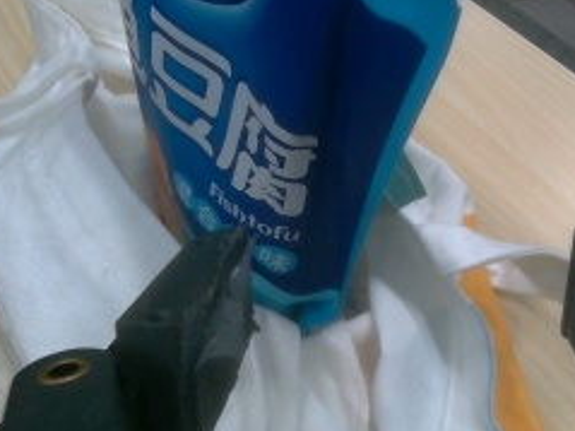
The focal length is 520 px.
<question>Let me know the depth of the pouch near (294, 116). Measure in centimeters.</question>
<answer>Approximately 13.7cm.</answer>
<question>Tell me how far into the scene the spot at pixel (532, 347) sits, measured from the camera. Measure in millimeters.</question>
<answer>Approximately 263mm.</answer>
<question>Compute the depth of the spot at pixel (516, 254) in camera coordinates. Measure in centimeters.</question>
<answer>Approximately 19.8cm.</answer>
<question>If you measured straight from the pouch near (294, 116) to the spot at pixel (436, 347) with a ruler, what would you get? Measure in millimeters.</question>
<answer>Approximately 127mm.</answer>
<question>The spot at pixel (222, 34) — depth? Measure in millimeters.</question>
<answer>Approximately 151mm.</answer>
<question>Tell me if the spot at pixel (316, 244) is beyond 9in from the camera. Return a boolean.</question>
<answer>False</answer>
